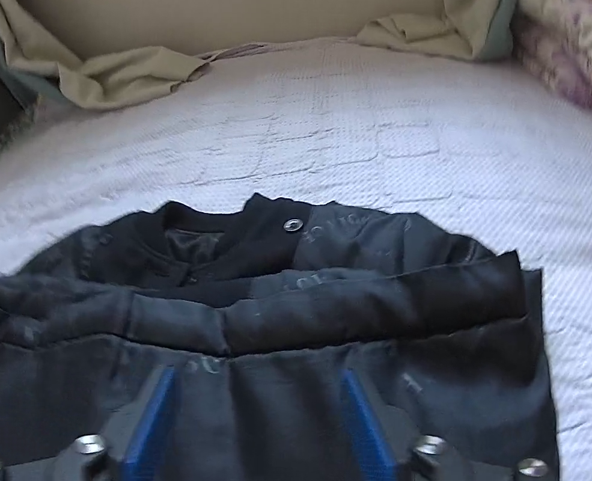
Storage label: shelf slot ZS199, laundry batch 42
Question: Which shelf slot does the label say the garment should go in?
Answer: ZS199

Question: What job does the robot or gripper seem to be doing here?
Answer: It seems to be folding a dark jacket laid out on a bed.

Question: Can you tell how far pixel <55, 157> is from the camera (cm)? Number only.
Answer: 63.9

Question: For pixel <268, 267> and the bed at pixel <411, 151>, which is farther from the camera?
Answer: bed at pixel <411, 151>

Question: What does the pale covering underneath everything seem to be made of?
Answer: Quilted or textured fabric

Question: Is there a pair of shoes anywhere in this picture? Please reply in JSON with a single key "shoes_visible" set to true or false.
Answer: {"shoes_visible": false}

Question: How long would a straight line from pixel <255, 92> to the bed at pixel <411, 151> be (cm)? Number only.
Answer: 33.2

